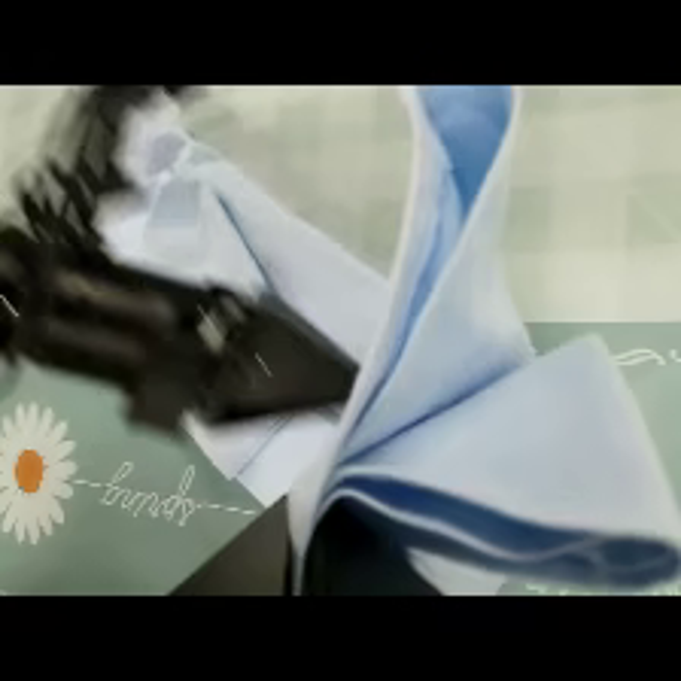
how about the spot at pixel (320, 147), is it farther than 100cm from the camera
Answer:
no
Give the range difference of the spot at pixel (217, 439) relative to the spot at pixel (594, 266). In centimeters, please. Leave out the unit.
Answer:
9.6
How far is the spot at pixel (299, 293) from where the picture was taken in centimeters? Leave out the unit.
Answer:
45.1
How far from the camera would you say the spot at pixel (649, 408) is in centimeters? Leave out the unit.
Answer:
36.0
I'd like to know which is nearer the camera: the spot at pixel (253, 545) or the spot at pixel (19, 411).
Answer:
spot at pixel (253, 545)
